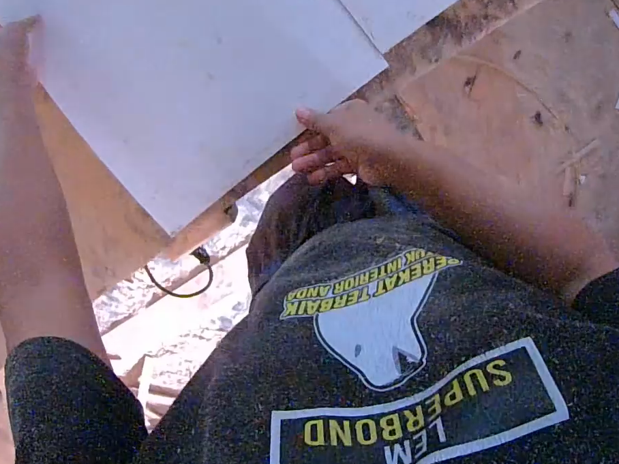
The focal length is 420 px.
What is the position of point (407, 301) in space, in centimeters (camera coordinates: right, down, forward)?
(6.5, 4.8, 27.7)

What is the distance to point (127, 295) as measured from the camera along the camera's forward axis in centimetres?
160.5

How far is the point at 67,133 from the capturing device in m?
0.517

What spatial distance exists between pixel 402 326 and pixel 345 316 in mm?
42

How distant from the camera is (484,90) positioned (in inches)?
50.26

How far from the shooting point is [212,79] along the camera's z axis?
45.4 cm

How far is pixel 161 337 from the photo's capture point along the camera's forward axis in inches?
66.64

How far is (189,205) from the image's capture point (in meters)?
0.513

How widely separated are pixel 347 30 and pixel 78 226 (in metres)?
0.473

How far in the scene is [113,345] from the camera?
1.663 m

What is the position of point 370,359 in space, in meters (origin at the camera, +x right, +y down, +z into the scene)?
(0.036, 0.077, 0.244)

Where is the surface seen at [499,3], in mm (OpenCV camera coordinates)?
(243, -285, 437)

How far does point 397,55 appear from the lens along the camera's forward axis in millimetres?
476

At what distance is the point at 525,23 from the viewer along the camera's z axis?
1160 millimetres
